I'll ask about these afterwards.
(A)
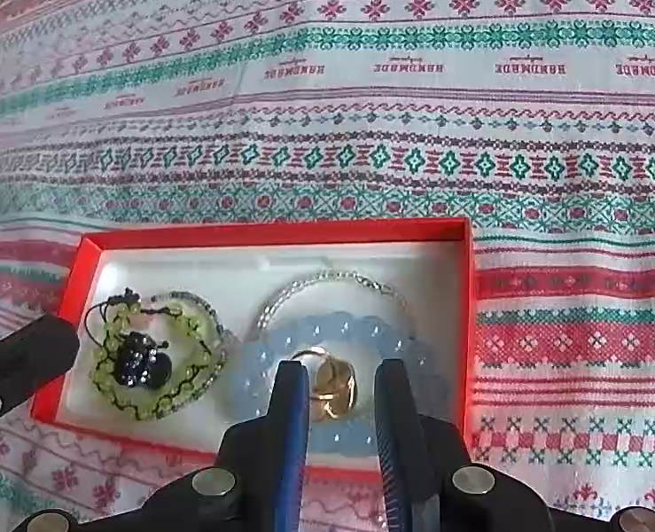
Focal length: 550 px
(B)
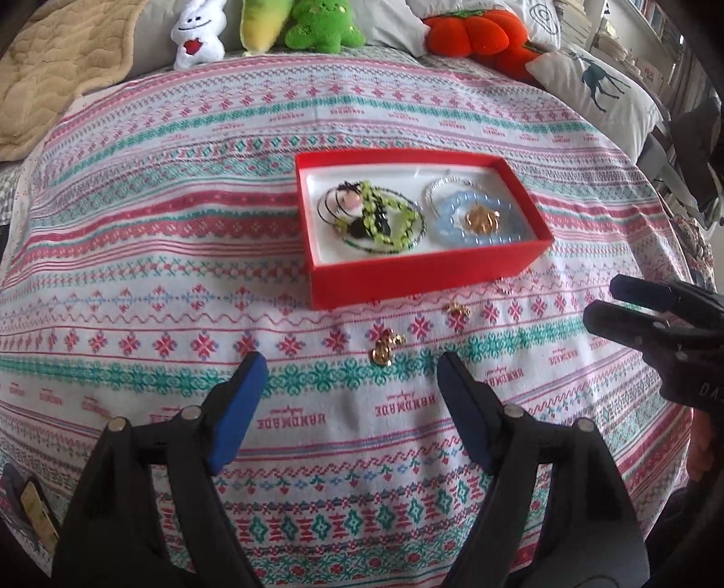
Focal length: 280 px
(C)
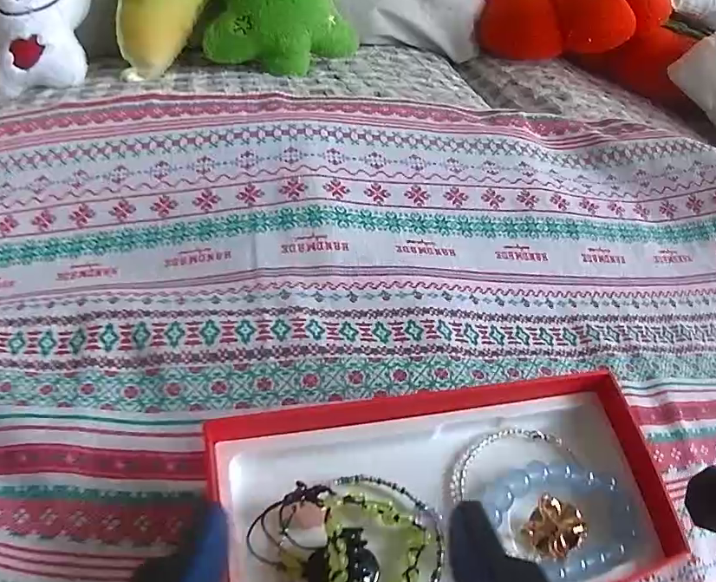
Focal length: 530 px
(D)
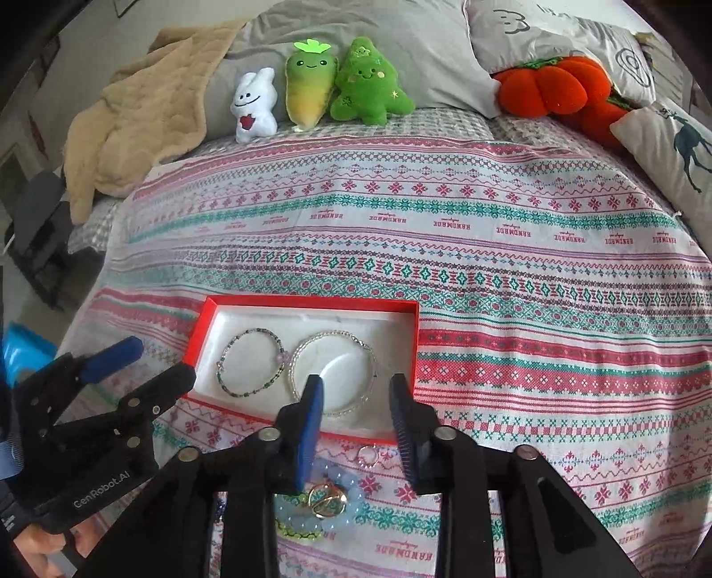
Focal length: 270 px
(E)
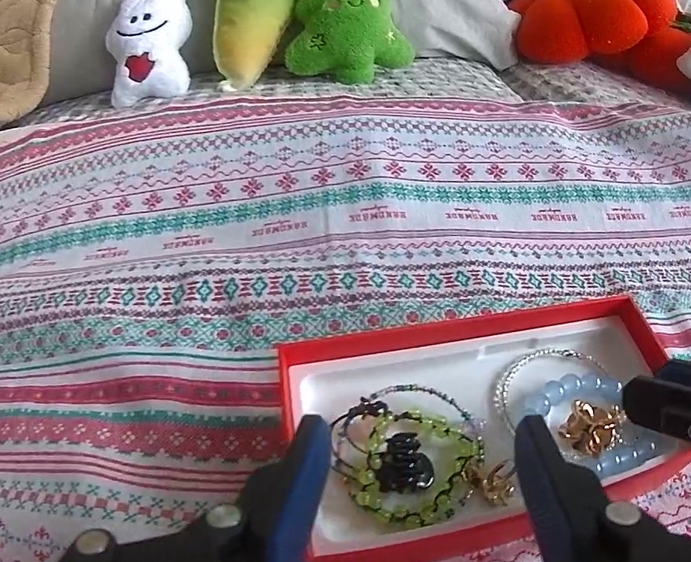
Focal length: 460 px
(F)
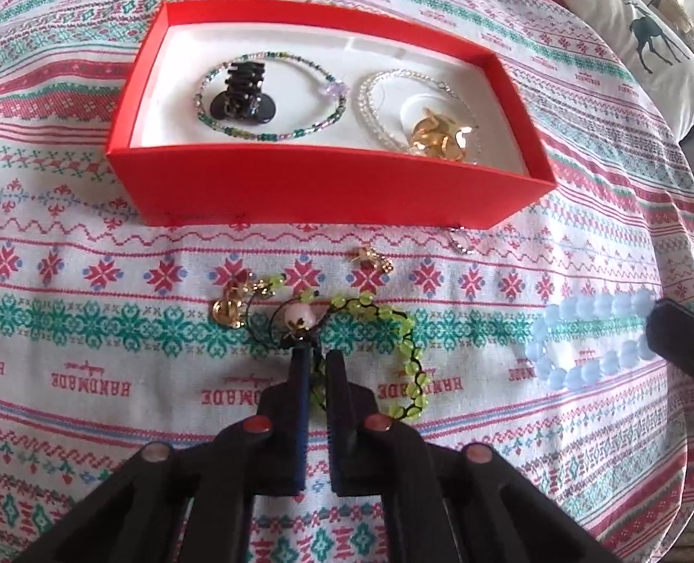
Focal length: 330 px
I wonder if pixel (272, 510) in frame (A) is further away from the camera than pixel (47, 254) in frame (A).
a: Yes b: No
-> b
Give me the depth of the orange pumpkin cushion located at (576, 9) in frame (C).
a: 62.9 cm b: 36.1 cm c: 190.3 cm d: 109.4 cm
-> a
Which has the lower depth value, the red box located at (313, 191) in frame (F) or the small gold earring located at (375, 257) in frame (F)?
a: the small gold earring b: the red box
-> b
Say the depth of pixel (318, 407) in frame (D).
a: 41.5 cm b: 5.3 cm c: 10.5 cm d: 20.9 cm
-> c
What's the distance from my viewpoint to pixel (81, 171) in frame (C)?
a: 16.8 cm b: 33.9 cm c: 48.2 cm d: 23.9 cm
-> b
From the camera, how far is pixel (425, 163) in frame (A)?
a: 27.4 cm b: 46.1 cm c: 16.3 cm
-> a
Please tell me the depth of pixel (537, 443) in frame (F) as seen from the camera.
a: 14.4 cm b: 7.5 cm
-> a
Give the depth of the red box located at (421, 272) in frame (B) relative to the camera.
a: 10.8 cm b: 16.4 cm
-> b
